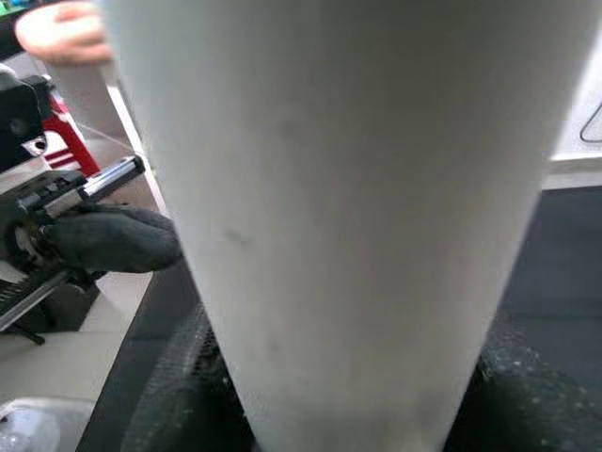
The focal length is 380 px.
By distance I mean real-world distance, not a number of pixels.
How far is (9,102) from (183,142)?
19.2 centimetres

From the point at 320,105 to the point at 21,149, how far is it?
0.709 ft

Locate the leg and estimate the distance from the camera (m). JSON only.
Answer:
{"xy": [330, 187], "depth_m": 0.042}

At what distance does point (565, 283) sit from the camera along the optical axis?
0.949 feet

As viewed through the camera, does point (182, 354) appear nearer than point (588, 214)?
Yes

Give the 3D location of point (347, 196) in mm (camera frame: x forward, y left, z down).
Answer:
(43, -5, -3)

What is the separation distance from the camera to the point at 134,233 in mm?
186

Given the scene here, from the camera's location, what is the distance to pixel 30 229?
18.9 cm

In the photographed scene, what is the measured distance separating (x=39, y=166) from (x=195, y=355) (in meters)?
0.195

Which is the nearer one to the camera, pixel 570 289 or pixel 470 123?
pixel 470 123

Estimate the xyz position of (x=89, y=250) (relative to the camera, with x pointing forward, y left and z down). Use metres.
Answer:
(0.191, 0.107, 0.015)

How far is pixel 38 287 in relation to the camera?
19.7cm

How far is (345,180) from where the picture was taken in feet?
0.137

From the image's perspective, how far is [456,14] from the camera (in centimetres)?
3.4

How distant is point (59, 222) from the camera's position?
192mm

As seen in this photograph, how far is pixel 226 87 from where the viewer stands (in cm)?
3.8

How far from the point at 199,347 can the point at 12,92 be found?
0.185 metres

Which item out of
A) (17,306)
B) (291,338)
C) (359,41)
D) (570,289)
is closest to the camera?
(359,41)
